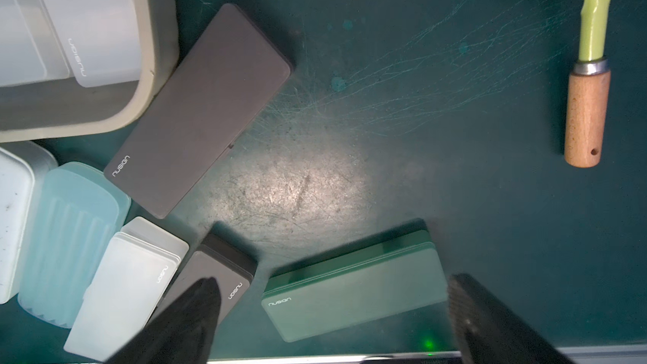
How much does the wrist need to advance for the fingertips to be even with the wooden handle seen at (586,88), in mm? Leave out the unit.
139

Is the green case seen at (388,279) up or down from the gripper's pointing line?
down

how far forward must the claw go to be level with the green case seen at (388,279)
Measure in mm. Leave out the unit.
125

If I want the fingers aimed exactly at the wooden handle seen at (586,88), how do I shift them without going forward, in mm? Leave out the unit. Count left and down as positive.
-200, -41

